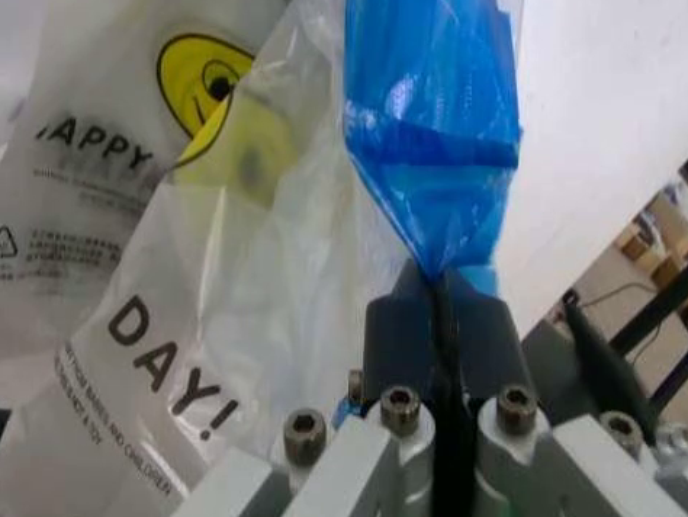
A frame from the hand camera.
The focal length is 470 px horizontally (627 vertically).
Distance of pixel (383, 391) from the lens, in inches? -> Pixel (383, 391) sits 3.7 inches from the camera.
How far would I have to move to get from pixel (97, 148) to pixel (383, 391) in a straight line, in inches? -> Pixel (97, 148) and pixel (383, 391) sit about 10.7 inches from each other.
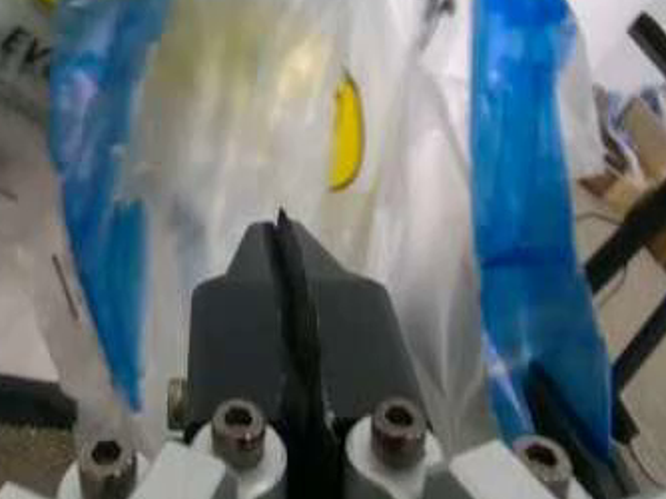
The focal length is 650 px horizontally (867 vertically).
Distance of pixel (527, 408) from the lens, in inches? -> Pixel (527, 408) sits 10.4 inches from the camera.
How far would I have to move to get from pixel (509, 324) to pixel (521, 286) in a straight line, in inches? -> Pixel (509, 324) and pixel (521, 286) sit about 0.5 inches from each other.
